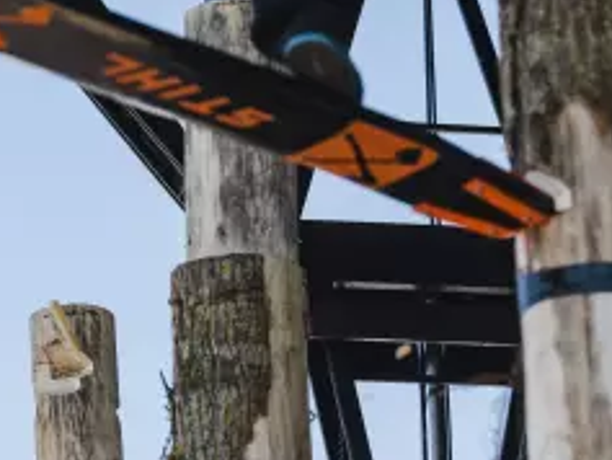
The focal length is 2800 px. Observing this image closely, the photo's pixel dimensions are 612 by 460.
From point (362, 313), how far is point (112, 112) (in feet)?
6.07

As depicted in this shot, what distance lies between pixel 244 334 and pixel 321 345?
486 cm

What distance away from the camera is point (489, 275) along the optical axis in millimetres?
13716

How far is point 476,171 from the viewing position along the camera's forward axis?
17.7 feet

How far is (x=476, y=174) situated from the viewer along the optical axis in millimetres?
5398

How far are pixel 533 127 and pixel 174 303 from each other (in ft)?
13.4

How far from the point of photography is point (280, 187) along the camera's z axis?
9650 mm

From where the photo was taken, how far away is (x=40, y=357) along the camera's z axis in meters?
10.9

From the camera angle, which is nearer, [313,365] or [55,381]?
[55,381]

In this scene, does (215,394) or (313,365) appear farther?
(313,365)

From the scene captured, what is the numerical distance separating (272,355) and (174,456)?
0.49 metres

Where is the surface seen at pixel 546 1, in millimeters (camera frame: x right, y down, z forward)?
(480, -457, 5630)

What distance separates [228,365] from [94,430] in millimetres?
1630

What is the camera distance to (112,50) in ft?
17.6

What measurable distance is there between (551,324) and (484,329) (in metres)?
8.59

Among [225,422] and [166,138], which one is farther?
[166,138]

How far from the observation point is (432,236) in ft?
45.0

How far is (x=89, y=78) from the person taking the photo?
17.9ft

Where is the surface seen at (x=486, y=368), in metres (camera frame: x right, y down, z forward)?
(0.95, 0.73, 14.82)

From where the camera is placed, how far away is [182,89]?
17.9 ft

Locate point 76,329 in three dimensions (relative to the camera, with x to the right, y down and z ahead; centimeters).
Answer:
(-89, 38, 1080)

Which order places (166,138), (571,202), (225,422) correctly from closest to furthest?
(571,202) → (225,422) → (166,138)

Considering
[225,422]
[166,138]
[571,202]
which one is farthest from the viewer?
[166,138]
